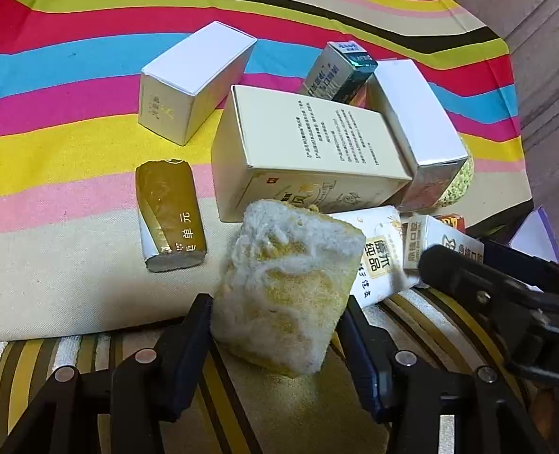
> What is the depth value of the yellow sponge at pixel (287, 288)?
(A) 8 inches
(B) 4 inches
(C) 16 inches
B
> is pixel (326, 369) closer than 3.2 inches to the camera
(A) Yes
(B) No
B
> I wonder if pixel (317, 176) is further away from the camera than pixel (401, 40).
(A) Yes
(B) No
B
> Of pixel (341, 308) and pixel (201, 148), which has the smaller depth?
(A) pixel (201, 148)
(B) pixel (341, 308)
B
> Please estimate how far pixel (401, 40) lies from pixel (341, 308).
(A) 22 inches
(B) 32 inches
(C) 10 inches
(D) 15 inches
A
